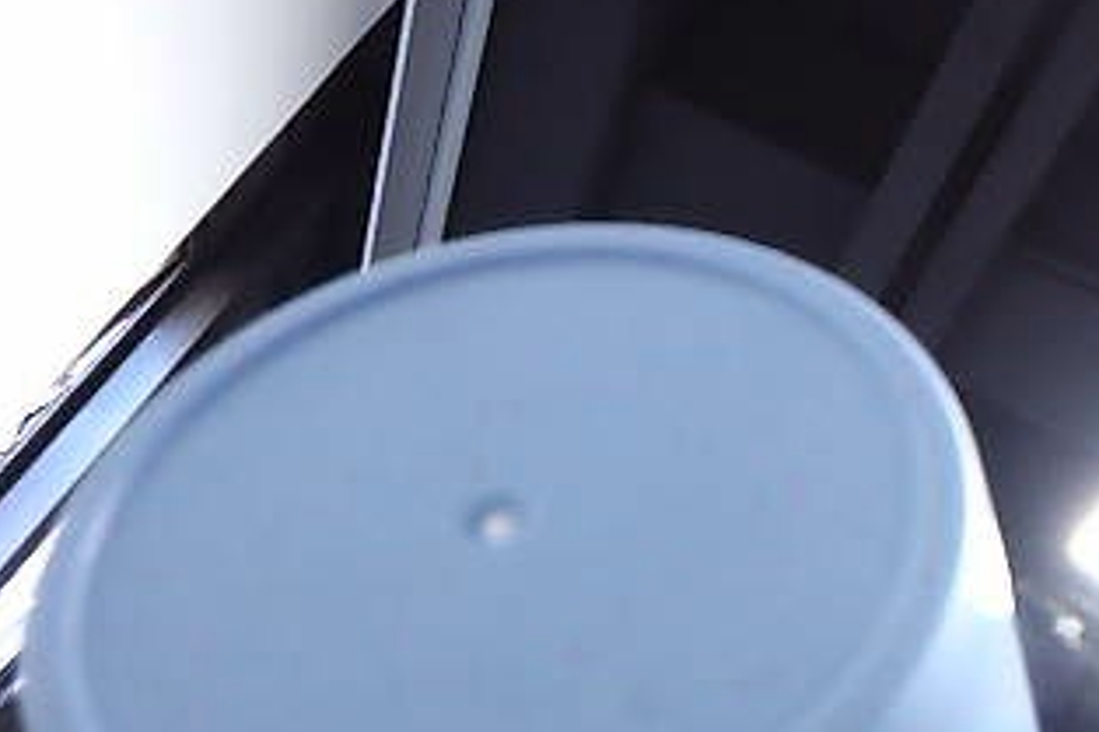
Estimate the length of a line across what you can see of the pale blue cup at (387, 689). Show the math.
True size ≈ 5.7 cm
Endpoints: (22, 689), (1027, 689)
Size in pixels = 1027 - 22 = 1005 px
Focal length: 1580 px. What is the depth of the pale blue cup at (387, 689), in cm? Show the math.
Depth = focal length · true size / size in pixels = 1580 · 5.7 / 1005 = 9.0 cm
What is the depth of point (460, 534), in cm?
9.2
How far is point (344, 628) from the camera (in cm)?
8.8
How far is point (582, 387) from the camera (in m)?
0.099
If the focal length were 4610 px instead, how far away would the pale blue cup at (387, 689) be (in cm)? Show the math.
Depth = focal length · true size / size in pixels = 4610 · 5.7 / 1005 = 26.1 cm
